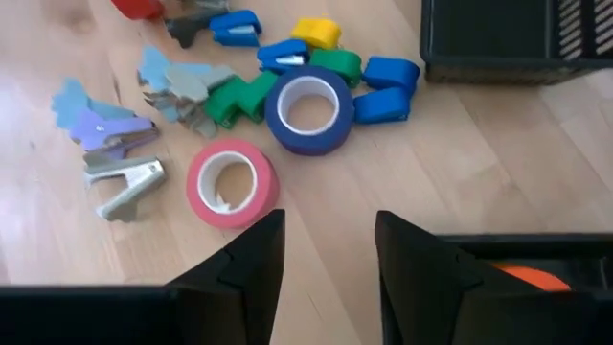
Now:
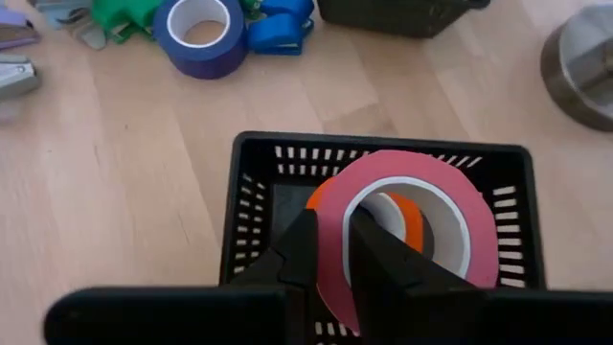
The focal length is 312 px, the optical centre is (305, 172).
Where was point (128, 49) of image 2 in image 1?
[237, 134]
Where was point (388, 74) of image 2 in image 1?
[505, 129]
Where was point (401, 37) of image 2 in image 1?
[515, 86]
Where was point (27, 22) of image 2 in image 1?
[152, 123]
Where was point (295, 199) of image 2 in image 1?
hidden
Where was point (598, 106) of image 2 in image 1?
out of view
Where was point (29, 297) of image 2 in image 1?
out of view
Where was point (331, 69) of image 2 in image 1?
[442, 131]
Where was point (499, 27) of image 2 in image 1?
out of view
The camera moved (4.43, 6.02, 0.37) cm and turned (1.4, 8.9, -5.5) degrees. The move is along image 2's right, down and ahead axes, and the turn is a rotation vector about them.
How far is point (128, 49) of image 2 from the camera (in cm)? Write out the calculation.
Match in image 1: (237, 134)
Lens distortion: small
Without the rotation = (237, 134) rotated by (-1.4, -8.9, 5.5) degrees = (188, 131)
Shift in y = 131 - 49 = 82 px
Pixels from centre = 131 - 172 = -41 px
Depth = (focal length · move down - pixels from centre · move ahead) / shift = (312 · 6.02 - (-41) · 0.37) / 82 = (1878.24 - (-15.17)) / 82 = 1893.41 / 82 = 23.1 cm
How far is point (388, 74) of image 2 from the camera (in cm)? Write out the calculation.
Match in image 1: (505, 129)
Lens distortion: small
Without the rotation = (505, 129) rotated by (-1.4, -8.9, 5.5) degrees = (445, 155)
Shift in y = 155 - 74 = 81 px
Pixels from centre = 155 - 172 = -17 px
Depth = (focal length · move down - pixels from centre · move ahead) / shift = (312 · 6.02 - (-17) · 0.37) / 81 = (1878.24 - (-6.29)) / 81 = 1884.53 / 81 = 23.3 cm
